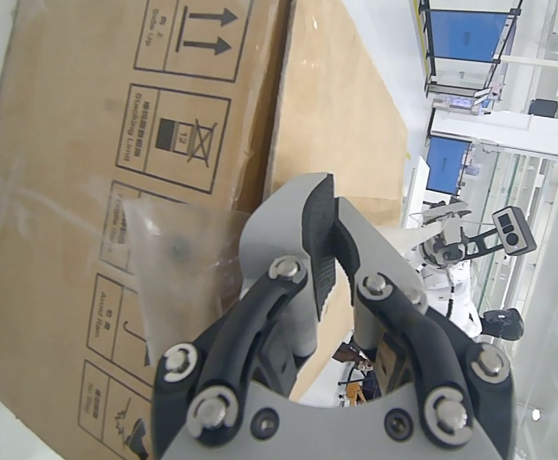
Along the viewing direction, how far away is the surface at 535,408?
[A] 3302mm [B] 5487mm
[B]
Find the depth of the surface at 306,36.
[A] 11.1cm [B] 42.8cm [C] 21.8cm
[A]
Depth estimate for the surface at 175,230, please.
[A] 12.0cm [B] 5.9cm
[A]
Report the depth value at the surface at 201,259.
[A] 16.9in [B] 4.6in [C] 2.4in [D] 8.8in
[B]
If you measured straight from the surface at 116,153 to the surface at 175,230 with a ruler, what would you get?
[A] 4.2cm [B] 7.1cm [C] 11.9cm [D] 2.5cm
[A]
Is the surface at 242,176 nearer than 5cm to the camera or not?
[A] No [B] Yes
[A]
